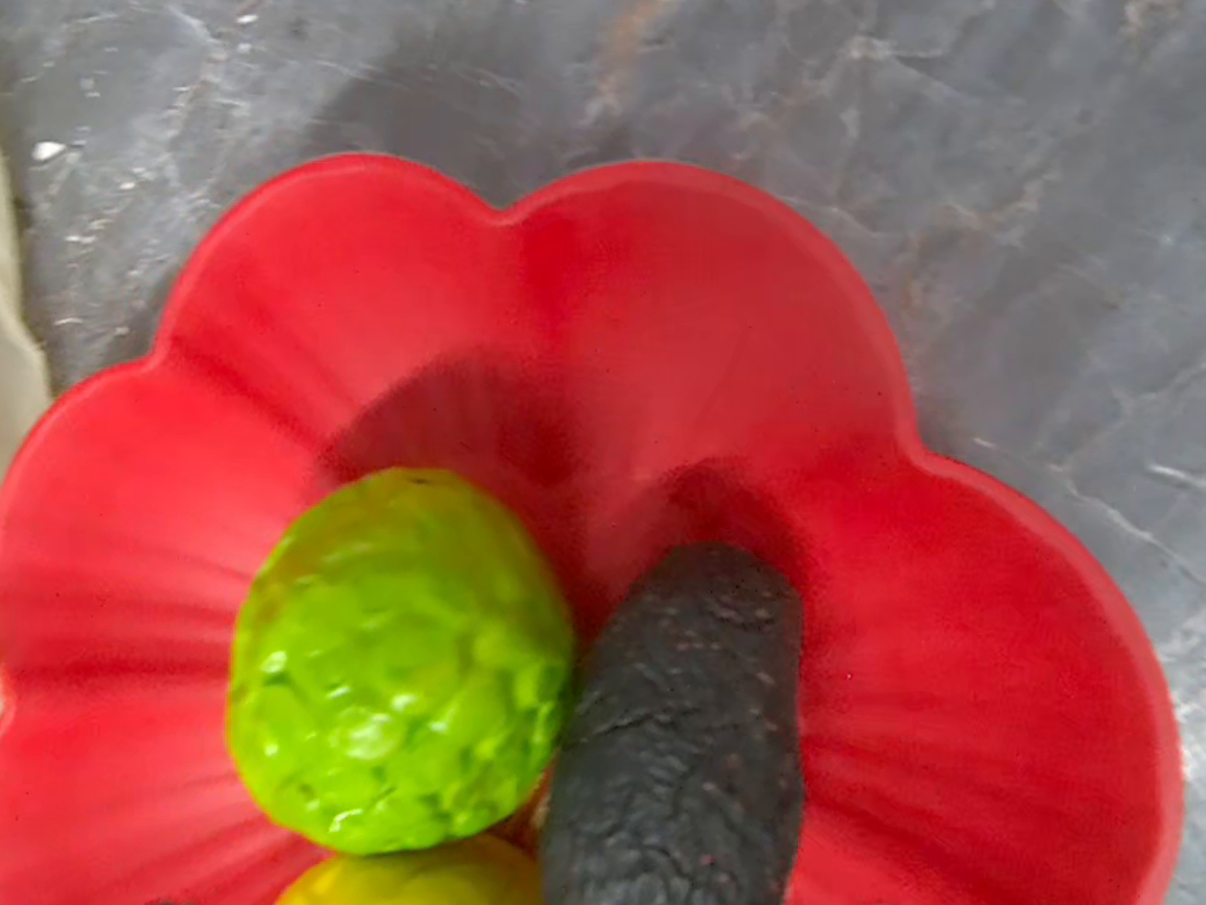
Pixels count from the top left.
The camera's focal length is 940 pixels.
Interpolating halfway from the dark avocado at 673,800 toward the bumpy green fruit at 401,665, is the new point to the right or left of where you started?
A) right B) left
B)
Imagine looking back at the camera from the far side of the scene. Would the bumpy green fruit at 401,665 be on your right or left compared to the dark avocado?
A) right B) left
A)
